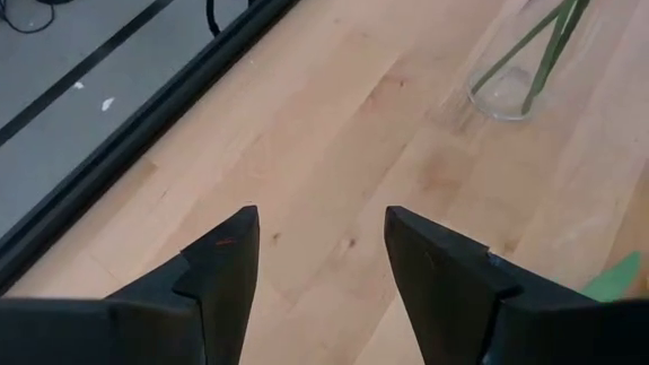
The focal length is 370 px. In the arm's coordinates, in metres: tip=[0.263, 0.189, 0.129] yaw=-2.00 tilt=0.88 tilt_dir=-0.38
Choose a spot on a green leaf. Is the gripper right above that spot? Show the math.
Green leaf: pixel (610, 285)
Going straight down, the gripper lands at: (321, 304)
Gap right in the image: about 0.161 m
Gap up in the image: about 0.006 m
Image right, in the arm's axes = (cos(yaw), sin(yaw)) = (cos(-2.00), sin(-2.00)) = (-0.416, -0.909)
Image up, in the arm's axes = (-sin(yaw), cos(yaw)) = (0.909, -0.416)
Move = gap right * image right + gap up * image up = 0.161 * (-0.416, -0.909) + 0.006 * (0.909, -0.416) = (-0.062, -0.149) m
Goal = tip + move = (0.263, 0.189) + (-0.062, -0.149) = (0.201, 0.040) m
Distance to move = sqrt((-0.062)^2 + (-0.149)^2) = 0.161 m
Lined up (within 0.02 m)? 0.161 >= 0.02, so no
